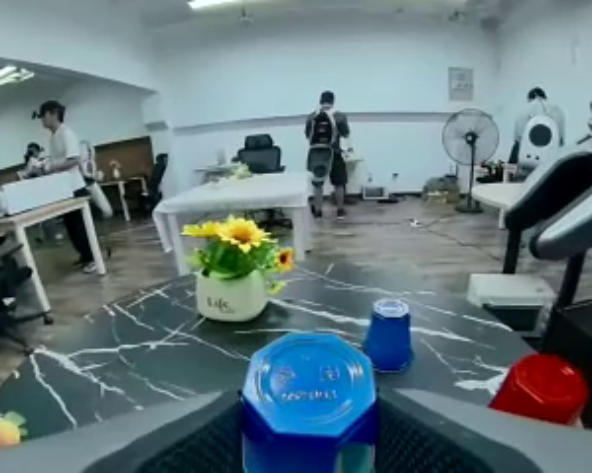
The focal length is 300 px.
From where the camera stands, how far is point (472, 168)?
159.84 inches

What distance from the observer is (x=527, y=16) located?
10.476ft

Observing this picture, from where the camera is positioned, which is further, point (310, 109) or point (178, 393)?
point (310, 109)

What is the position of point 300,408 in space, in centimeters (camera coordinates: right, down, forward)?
(0.1, 5.5, 8.6)

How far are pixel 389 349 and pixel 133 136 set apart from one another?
568.8 centimetres

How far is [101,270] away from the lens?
265.8 cm

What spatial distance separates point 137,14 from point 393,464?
563.7 cm

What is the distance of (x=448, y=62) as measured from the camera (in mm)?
4314

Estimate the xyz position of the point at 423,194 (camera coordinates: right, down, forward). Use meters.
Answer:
(2.266, -0.772, 5.042)

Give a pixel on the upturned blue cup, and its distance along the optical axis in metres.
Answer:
(310, 436), 0.079 metres

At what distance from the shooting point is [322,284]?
62.1 centimetres

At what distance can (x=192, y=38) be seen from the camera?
4393 mm

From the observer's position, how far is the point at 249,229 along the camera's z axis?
1.659 feet

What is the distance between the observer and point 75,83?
4323 millimetres

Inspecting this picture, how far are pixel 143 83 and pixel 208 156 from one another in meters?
1.612

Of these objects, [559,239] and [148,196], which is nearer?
[559,239]

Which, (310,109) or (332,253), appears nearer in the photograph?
(332,253)

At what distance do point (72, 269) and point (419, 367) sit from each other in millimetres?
3620
